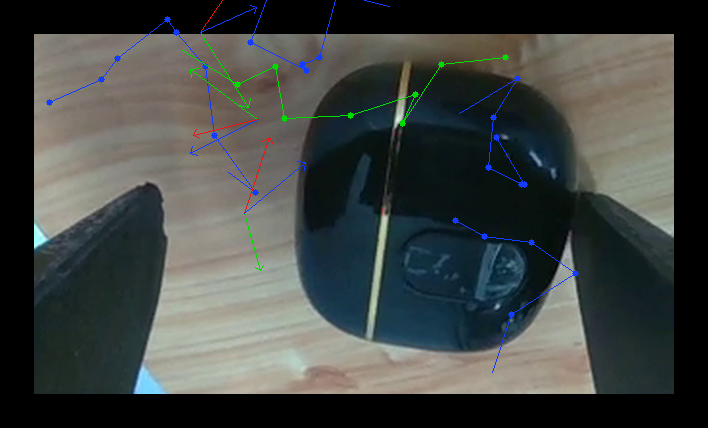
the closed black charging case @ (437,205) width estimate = 0.044 m
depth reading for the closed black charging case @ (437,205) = 0.129 m
